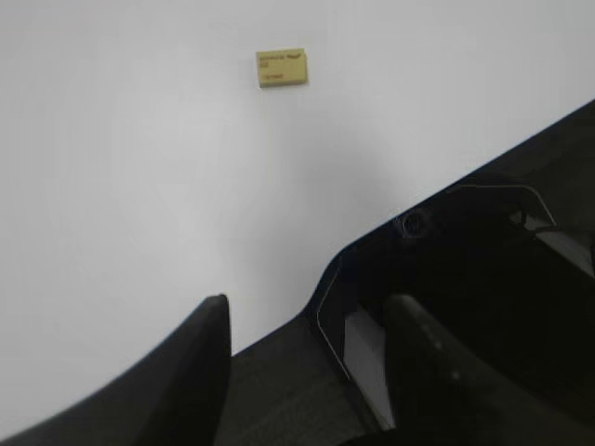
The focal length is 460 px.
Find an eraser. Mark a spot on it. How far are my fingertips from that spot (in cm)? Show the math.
Where the fingertips would meet: pixel (306, 326), depth ≈ 12.0 cm
Eraser: pixel (281, 68), depth ≈ 30.0 cm
Forward = object depth - fingertip depth = 30.0 - 12.0 = 18.0 cm
Right of the fingertips ≈ -1.3 cm
Down from the fingertips ≈ -12.2 cm
Straight-line distance = √(forward² + right² + down²) = √(18.0² + (-1.3)² + (-12.2)²) = 21.8 cm
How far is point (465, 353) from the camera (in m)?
0.089
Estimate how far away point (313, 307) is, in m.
0.982
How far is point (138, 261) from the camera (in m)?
0.309
